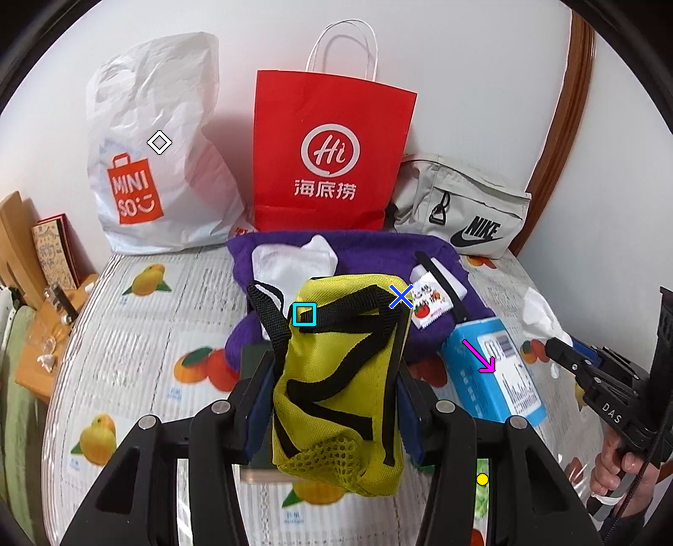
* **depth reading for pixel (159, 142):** 21 cm
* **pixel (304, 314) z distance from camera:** 11 cm
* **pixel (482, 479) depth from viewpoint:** 18 cm
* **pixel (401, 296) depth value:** 11 cm
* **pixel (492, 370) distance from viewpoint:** 24 cm
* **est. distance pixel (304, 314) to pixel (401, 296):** 4 cm
